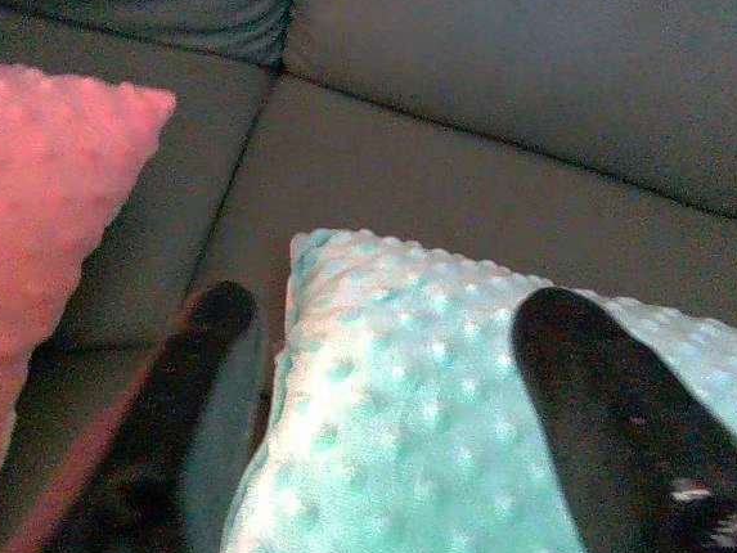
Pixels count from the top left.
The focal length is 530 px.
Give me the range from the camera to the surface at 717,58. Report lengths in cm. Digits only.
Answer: 41.4
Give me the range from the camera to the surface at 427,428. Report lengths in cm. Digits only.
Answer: 17.8
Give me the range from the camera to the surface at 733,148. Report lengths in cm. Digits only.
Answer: 45.3
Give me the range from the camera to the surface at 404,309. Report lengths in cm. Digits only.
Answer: 21.5
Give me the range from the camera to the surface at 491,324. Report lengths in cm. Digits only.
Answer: 21.2
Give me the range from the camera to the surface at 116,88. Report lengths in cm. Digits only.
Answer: 25.9
